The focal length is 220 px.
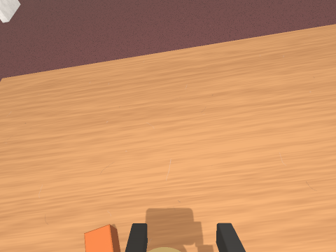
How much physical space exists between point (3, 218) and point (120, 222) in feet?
0.595

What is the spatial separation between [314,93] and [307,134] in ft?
0.312

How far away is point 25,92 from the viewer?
1.618ft

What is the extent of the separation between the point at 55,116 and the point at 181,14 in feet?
5.839

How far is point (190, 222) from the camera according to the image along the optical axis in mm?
290

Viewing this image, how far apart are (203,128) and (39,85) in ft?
1.286

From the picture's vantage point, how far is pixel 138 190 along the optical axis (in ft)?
1.066

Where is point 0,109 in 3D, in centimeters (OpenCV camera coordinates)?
(-36.2, -3.5, 47.0)

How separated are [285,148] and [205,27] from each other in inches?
64.22

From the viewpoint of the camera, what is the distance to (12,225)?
316mm

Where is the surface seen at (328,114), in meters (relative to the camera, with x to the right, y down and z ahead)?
(0.266, -0.019, 0.362)

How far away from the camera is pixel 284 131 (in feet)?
1.160

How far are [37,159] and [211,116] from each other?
0.317 meters

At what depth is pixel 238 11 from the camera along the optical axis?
1812mm

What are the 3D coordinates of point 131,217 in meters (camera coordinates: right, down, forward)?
(-0.051, 0.128, 0.303)

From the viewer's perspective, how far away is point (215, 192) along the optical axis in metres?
0.310

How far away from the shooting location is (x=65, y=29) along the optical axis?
6.545 feet

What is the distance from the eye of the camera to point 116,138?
386mm
